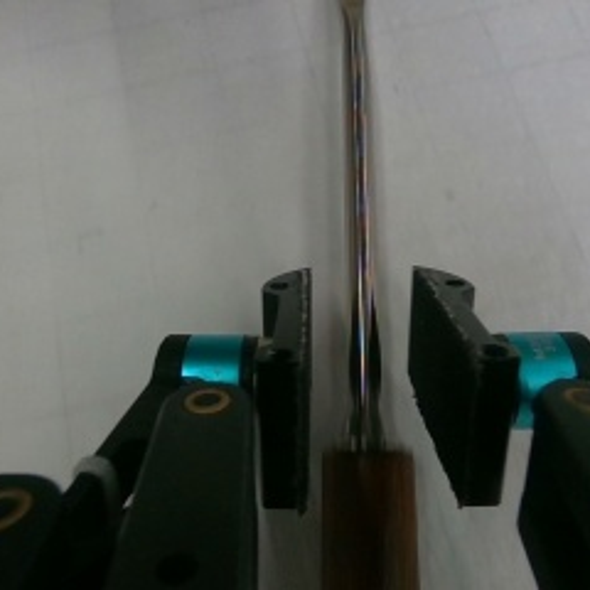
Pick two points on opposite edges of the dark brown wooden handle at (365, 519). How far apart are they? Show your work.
True size ≈ 1.6 cm
Edge pixels: (323, 519), (414, 519)
Apparent size = 414 - 323 = 91 px
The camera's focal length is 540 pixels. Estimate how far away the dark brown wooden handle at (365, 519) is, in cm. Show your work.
Distance from the camera = focal length * true size / apparent size = 540 * 1.6 / 91 = 9.5 cm
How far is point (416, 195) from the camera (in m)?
0.126
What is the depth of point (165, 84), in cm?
13.7
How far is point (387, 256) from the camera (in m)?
0.122
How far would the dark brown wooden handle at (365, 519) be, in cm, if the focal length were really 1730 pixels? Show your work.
Distance from the camera = focal length * true size / apparent size = 1730 * 1.6 / 91 = 30.4 cm
